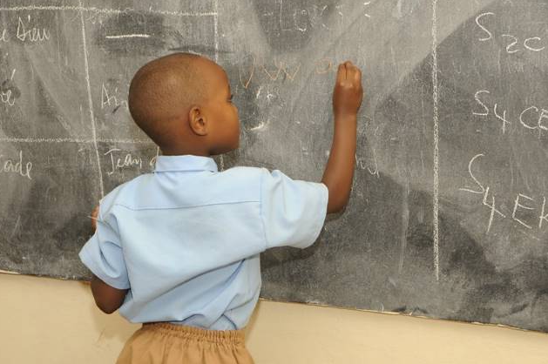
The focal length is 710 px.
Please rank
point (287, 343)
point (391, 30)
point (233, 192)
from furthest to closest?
point (287, 343)
point (391, 30)
point (233, 192)

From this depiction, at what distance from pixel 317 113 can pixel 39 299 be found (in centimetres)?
108

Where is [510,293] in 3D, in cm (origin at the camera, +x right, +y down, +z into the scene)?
(54, 25, 160)

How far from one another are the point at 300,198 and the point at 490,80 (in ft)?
1.65

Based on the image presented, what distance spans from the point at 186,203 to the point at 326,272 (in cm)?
53

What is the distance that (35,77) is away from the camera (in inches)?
76.2

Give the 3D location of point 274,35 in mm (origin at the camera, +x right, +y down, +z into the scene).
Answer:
(2, -348, 1674)

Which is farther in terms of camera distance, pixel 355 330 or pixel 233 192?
pixel 355 330

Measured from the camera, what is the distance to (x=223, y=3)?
1.71 meters

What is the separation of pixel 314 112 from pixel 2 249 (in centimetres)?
104

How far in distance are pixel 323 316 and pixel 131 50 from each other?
0.85 m

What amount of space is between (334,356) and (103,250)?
0.71m

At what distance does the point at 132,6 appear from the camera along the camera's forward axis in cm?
180

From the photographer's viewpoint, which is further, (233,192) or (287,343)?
(287,343)

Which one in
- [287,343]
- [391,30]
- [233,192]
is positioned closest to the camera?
[233,192]

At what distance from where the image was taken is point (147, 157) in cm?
187

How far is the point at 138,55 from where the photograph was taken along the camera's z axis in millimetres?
1816

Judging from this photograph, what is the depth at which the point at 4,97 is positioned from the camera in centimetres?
198

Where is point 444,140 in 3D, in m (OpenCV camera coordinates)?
(0.38, -0.09, 1.58)

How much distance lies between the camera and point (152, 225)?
138cm

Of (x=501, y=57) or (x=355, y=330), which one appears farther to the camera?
(x=355, y=330)

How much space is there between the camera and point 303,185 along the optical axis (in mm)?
1395

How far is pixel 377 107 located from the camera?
1.62 m
